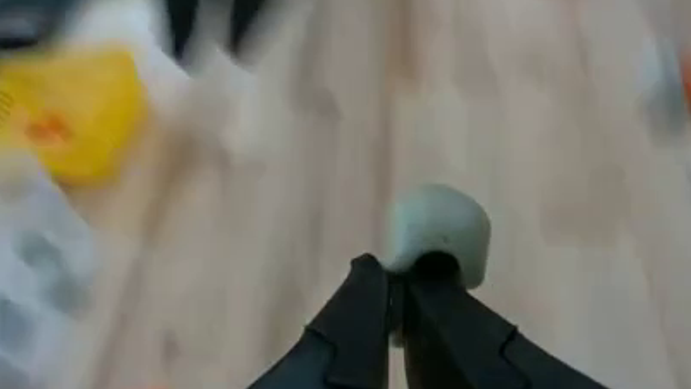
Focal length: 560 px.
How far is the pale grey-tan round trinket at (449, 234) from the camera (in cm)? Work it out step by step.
Actual span ≈ 1.9 cm
Endpoints: (390, 221), (489, 244)
Span in pixels = √((489 − 390)² + (244 − 221)²) = 102 px
Depth = focal length × actual span ÷ span in pixels = 560 × 1.9 ÷ 102 = 10.4 cm
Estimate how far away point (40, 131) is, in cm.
50.3
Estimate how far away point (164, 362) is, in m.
0.320
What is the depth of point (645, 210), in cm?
29.8
